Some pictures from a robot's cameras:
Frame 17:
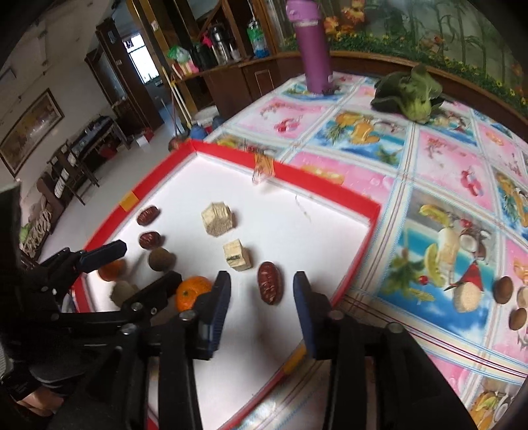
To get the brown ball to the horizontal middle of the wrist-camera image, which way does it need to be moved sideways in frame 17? right
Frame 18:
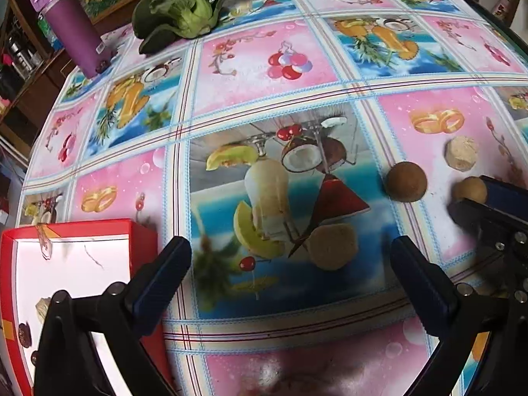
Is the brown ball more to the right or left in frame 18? right
